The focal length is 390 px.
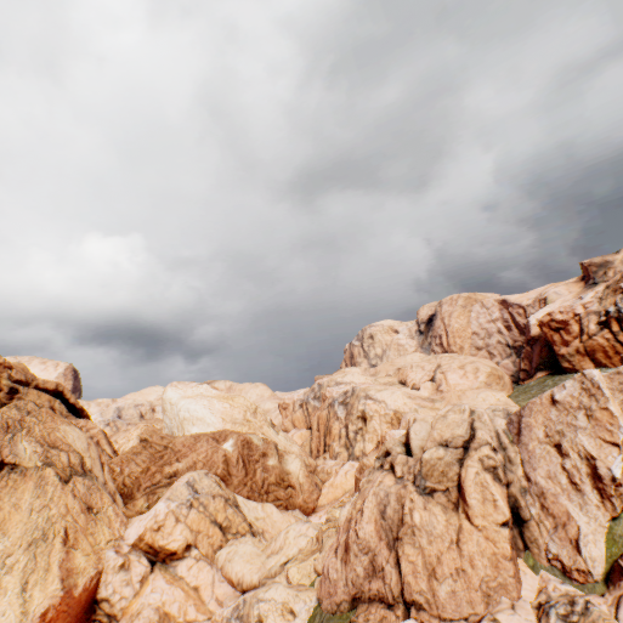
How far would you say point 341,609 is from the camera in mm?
21785

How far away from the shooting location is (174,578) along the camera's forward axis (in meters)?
33.8

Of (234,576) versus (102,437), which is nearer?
(234,576)

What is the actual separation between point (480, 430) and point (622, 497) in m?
6.25

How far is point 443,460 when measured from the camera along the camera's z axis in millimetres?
21300

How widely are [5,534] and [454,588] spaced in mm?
31786

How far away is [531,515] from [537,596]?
3.39 m

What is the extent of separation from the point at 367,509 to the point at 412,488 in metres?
2.75

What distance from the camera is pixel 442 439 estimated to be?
21674 mm

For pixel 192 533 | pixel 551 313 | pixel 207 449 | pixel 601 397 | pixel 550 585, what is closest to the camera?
pixel 550 585

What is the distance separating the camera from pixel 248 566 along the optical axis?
3300 centimetres

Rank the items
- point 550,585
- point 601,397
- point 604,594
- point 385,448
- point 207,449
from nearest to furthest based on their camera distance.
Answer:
1. point 604,594
2. point 550,585
3. point 601,397
4. point 385,448
5. point 207,449

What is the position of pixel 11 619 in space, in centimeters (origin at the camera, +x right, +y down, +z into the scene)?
(-1931, 1985, 2691)

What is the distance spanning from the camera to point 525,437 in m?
20.7

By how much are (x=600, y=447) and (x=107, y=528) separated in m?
38.4

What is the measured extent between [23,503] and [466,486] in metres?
33.6

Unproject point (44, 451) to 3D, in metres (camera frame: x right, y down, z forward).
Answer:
(-23.82, 12.40, 36.28)

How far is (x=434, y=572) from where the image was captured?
18961mm

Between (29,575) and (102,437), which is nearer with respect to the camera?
(29,575)

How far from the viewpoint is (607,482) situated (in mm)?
16713

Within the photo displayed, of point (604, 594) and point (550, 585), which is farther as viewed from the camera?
point (550, 585)

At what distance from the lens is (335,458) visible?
67.9m

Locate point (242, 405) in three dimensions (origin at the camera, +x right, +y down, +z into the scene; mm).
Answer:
(-10237, 13899, 59528)
